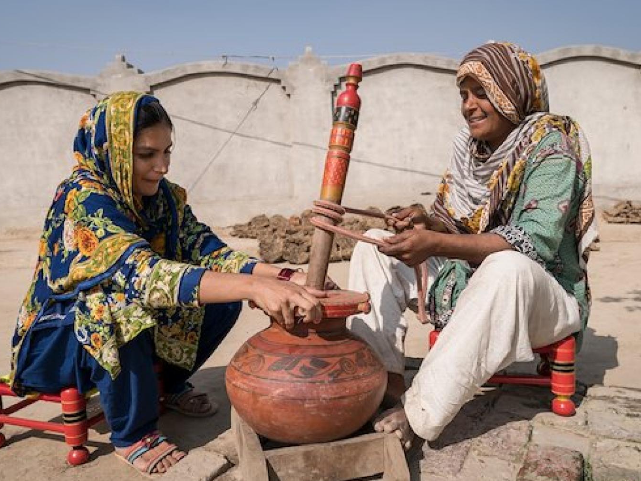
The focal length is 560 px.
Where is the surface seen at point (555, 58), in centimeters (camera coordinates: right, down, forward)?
(519, -402, 1223)

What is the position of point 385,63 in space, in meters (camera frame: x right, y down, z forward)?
(1.44, -3.92, 12.30)

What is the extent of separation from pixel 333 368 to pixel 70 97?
42.3 feet

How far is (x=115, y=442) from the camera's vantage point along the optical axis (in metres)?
2.57

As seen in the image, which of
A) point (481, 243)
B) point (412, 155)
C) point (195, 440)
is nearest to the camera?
point (481, 243)

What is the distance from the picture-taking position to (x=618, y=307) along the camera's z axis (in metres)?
5.37

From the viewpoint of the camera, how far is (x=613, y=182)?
1239 centimetres

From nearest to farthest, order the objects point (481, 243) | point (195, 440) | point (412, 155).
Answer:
point (481, 243)
point (195, 440)
point (412, 155)

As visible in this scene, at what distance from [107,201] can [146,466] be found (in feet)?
3.87

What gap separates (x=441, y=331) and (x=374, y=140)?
416 inches

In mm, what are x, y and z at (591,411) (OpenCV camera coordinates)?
(1249, 788, 2560)

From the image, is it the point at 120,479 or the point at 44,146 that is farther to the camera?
the point at 44,146

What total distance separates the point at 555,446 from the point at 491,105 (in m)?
1.56

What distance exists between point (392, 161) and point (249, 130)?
331 centimetres

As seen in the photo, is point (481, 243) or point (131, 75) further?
point (131, 75)

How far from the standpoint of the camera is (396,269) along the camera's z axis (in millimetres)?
2924

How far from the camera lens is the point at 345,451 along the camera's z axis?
203cm

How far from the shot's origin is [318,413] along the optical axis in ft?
6.48

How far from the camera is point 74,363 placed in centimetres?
254

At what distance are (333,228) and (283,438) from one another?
80 cm

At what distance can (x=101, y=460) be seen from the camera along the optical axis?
2683 millimetres

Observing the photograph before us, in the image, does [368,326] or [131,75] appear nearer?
[368,326]

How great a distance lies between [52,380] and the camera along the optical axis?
263cm
